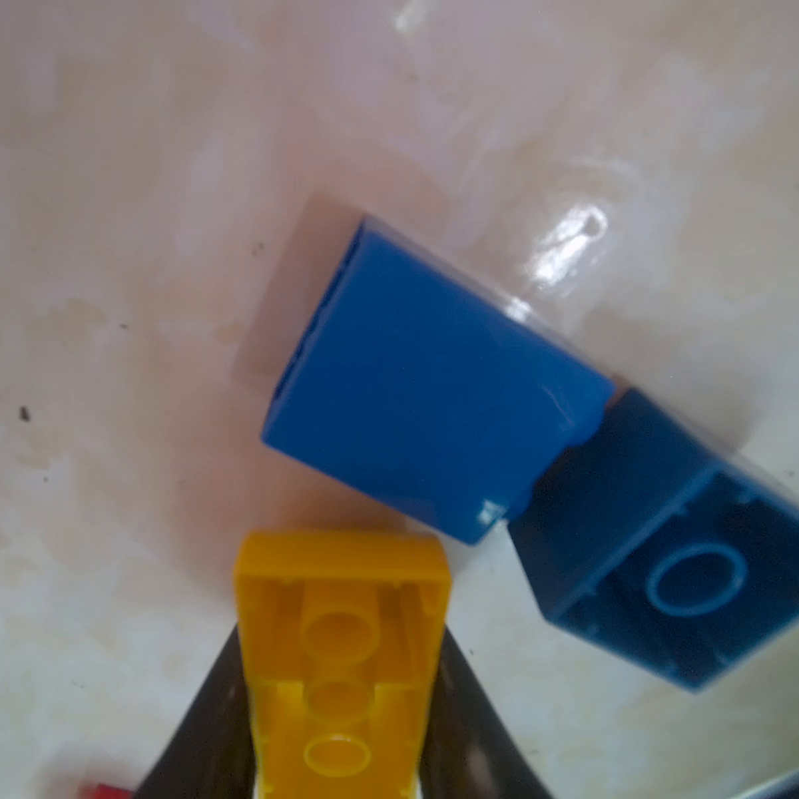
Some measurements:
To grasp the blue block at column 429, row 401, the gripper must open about 40 millimeters.
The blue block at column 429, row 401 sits 62 millimeters from the camera.
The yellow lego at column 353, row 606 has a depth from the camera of 71 millimeters.
